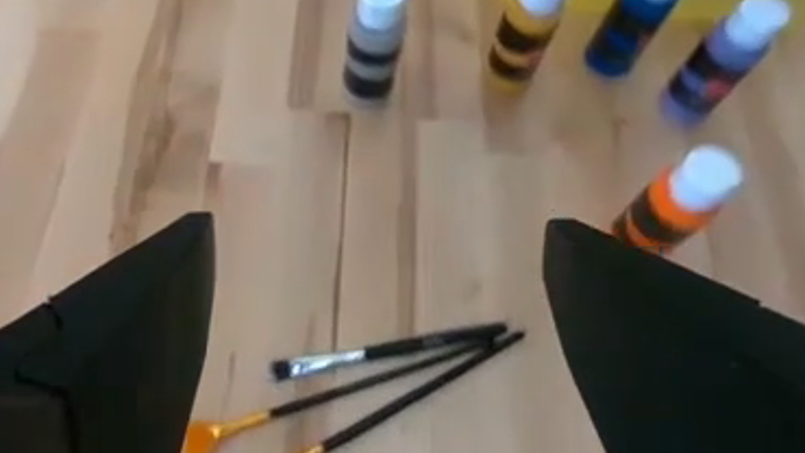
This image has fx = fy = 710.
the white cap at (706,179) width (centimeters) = 3.4
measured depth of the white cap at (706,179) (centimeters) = 34.0
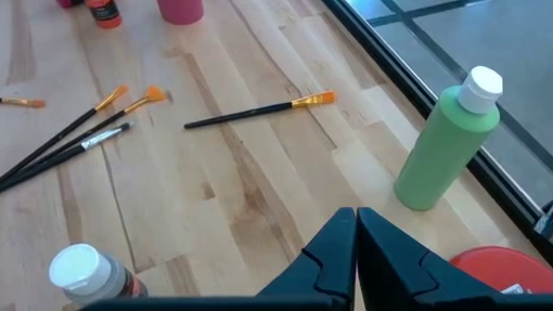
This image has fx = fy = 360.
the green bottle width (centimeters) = 4.6
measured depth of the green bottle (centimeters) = 26.8
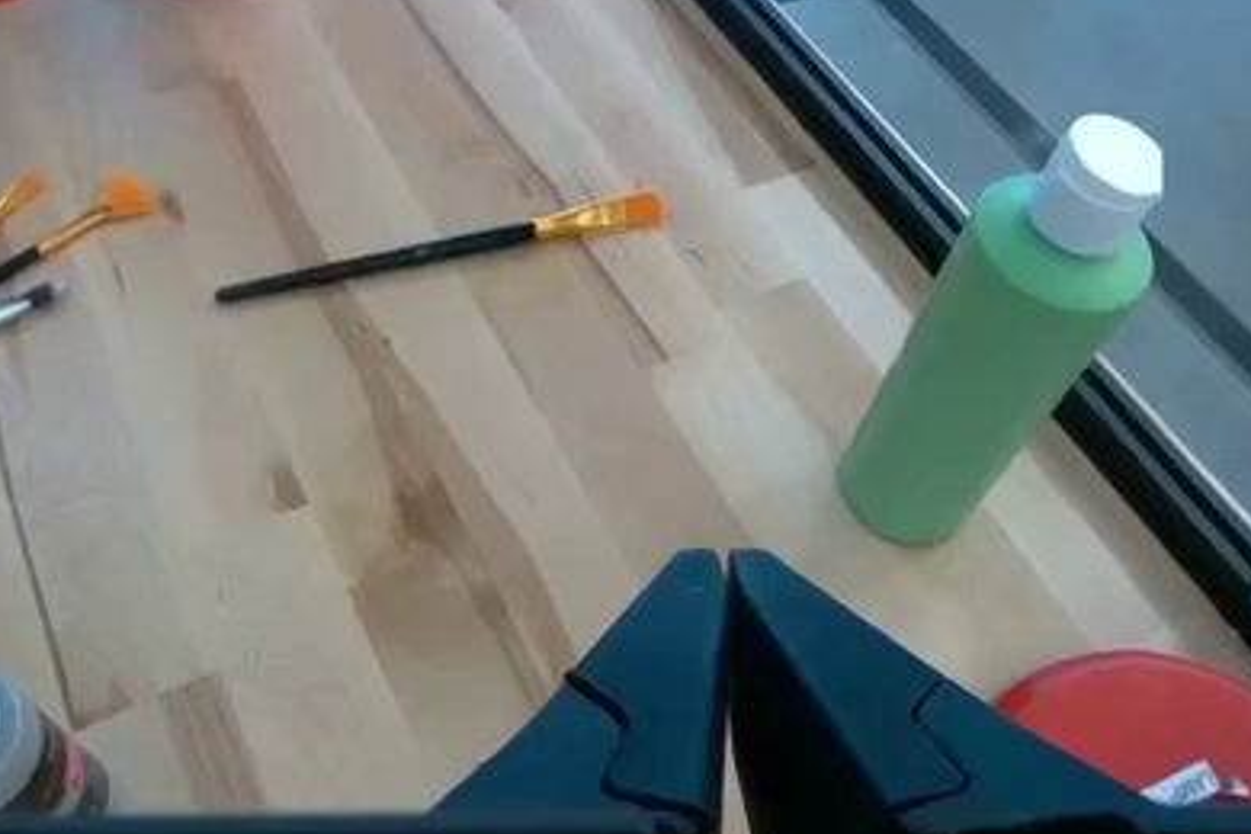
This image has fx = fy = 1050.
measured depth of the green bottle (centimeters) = 26.7
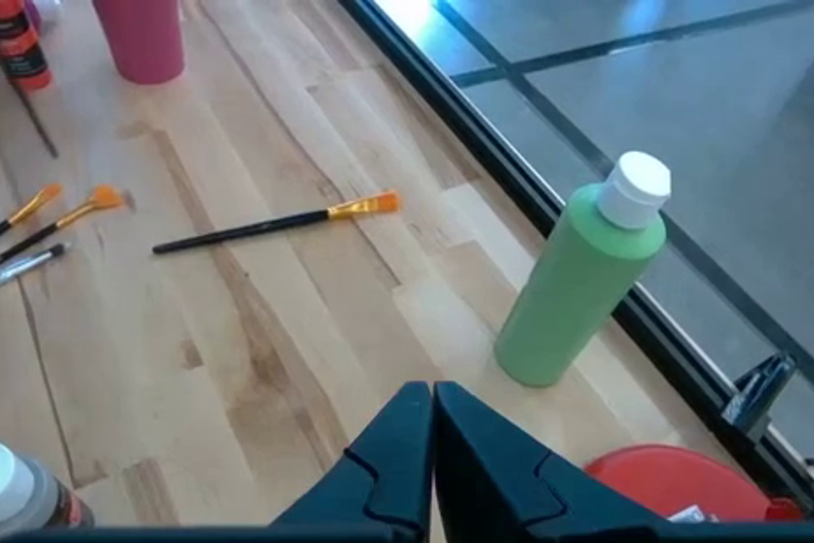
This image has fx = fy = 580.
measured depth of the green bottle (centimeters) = 26.8
